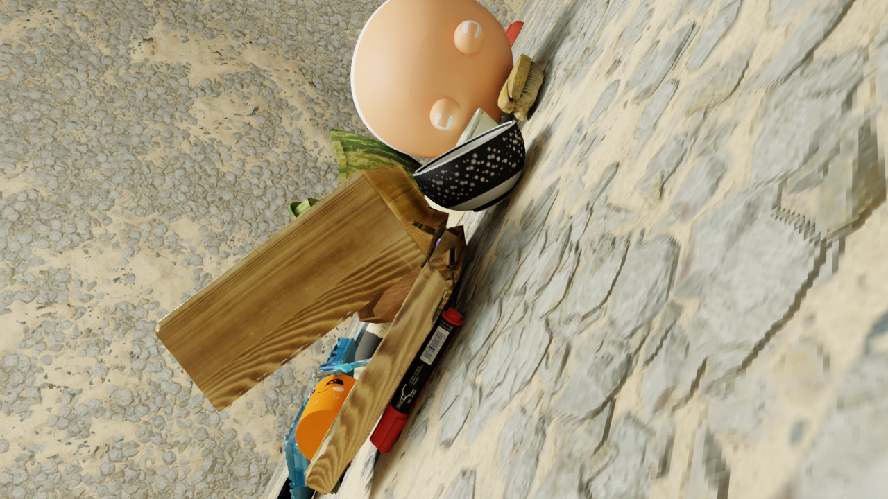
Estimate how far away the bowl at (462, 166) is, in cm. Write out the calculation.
Opposite edges: (420, 190), (522, 136)
Physical span across the view ~ 12.1 cm
Span in the image = sqrt((522 - 420)**2 + (190 - 136)**2) = 115 px
Focal length ~ 640 px
Distance = focal length * physical span / span in the image = 640 * 12.1 / 115 = 67.3 cm
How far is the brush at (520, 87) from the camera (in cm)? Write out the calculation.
Opposite edges: (532, 59), (504, 114)
Physical span across the view ~ 8.4 cm
Span in the image = sqrt((532 - 504)**2 + (114 - 59)**2) = 62 px
Distance = focal length * physical span / span in the image = 640 * 8.4 / 62 = 86.7 cm
